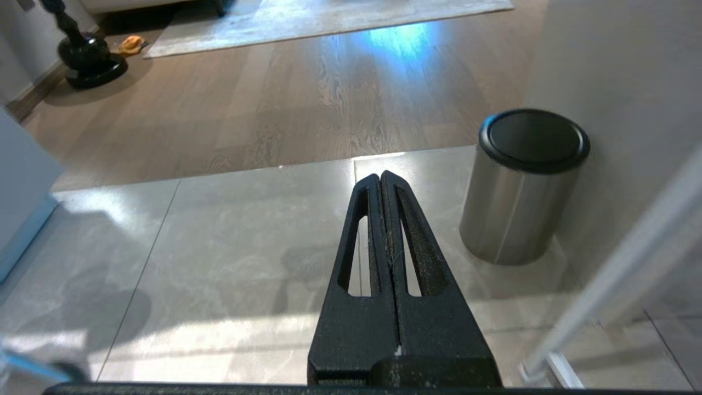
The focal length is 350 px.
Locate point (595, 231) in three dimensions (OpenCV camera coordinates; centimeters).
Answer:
(50.7, 6.8, 73.0)

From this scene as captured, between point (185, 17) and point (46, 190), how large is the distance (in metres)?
1.537

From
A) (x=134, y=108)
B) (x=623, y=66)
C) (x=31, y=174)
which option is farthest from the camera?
(x=134, y=108)

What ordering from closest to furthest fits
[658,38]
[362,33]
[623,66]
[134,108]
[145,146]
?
[658,38] < [623,66] < [145,146] < [134,108] < [362,33]

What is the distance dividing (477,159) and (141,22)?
237.1 centimetres

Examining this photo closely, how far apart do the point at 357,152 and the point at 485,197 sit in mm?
519

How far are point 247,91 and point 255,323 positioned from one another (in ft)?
3.416

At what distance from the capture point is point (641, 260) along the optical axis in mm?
358

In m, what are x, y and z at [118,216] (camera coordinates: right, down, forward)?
(-0.734, 0.056, 1.085)

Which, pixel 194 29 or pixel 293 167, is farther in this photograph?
pixel 194 29

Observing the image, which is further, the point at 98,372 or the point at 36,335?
the point at 36,335

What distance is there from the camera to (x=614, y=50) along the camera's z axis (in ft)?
2.043

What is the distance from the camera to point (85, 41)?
165.0cm

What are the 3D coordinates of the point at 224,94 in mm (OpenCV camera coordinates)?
(-556, -452, 1503)

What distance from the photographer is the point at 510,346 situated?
0.720m

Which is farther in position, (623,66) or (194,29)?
(194,29)

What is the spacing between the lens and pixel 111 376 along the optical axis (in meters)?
0.761

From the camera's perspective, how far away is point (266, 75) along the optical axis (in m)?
1.566

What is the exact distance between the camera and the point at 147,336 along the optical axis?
0.822 metres

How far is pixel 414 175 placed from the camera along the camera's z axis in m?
1.065

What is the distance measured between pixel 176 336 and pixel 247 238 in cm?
29.3

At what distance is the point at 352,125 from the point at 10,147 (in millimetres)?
1001

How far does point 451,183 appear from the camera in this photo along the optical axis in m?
1.032
